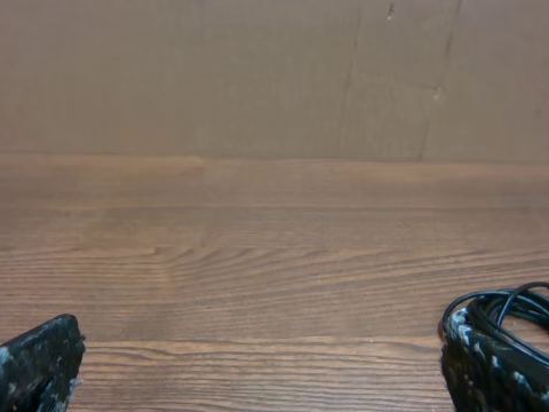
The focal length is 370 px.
Q1. Which one is less deep in the scene, the point at <111, 324> or the point at <4, 86>?
A1. The point at <111, 324>

Q2. Depth reading at the point at <273, 80>?
A2. 57.1 cm

Q3. What distance separates the point at <418, 388> from the camera?
A3. 27.0 cm

Q4. Please report the distance between the lens and the point at <205, 50>.
A4. 54.3 cm

Q5. How far is it from the point at <111, 324> over to the point at <4, 86>?
A5. 46.1 cm

Q6. Along the viewing direction, how far away is the point at <326, 339>?
A6. 30.4 cm

Q7. How far do you reckon the point at <326, 339> is from the point at <418, 388>?
A7. 7.4 cm

